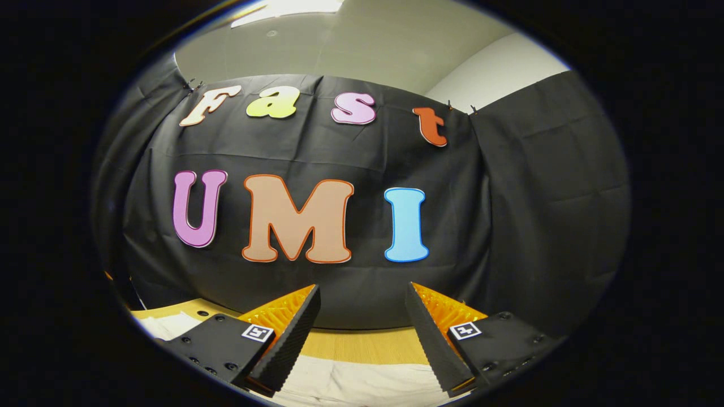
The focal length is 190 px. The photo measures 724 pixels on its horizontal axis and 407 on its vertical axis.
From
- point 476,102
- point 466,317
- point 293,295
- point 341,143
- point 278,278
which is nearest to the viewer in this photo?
point 466,317

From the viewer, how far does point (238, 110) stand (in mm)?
525

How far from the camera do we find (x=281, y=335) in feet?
0.226

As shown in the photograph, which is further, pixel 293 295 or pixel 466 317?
pixel 293 295

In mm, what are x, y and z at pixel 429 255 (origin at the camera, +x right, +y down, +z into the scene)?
(244, 199, 611)

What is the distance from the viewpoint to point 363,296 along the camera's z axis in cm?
53.1

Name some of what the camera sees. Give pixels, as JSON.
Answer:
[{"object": "pale ceiling", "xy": [362, 45]}, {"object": "tabletop", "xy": [362, 346]}]

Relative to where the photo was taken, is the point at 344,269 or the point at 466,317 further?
the point at 344,269

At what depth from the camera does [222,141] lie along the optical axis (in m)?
0.494

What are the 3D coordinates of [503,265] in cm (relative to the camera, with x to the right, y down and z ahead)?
(67.0, 31.1, 63.2)

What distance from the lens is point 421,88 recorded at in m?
1.523

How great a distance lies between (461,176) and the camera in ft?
2.454

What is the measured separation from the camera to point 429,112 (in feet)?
2.511

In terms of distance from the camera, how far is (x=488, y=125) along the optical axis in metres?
0.764

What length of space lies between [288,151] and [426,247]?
620 millimetres

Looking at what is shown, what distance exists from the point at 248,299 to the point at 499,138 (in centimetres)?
140.8

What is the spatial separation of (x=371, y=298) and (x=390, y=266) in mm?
142

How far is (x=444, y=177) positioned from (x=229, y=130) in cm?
92.4
